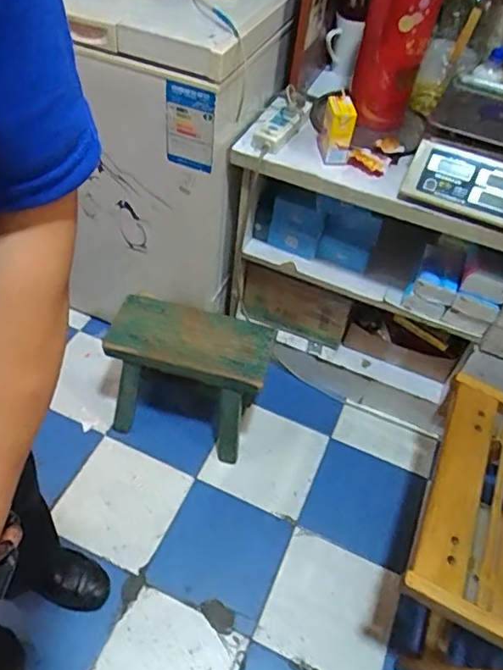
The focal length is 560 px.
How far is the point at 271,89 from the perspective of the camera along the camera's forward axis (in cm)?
114.9

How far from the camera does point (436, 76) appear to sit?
3.802 feet

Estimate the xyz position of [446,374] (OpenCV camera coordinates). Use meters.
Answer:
(0.450, 0.092, 1.310)

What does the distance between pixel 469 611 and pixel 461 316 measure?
532 millimetres

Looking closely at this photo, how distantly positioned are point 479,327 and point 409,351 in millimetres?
245

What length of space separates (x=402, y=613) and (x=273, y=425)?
0.479 metres

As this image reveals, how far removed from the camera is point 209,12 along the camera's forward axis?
97.2 centimetres

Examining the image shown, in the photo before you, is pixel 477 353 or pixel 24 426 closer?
pixel 24 426

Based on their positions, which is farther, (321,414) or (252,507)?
(321,414)

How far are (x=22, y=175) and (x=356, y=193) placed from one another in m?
0.836

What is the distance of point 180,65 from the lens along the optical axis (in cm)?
93.8

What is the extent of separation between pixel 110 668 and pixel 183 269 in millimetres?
822

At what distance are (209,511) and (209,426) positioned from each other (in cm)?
19.9

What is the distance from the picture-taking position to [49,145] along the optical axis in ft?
0.962

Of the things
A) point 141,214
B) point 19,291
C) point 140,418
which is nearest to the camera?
point 19,291

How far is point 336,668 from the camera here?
1.068 m

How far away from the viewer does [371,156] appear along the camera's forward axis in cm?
106.7

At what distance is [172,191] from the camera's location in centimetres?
111.0

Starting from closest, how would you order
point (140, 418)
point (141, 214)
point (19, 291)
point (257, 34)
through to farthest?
point (19, 291)
point (257, 34)
point (141, 214)
point (140, 418)

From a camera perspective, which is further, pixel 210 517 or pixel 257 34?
pixel 210 517

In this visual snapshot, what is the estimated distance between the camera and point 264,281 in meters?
1.337

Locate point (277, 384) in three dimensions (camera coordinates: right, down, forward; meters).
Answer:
(0.069, 0.130, 1.481)

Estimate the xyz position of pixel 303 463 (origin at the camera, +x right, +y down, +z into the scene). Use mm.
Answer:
(120, 301, 1315)
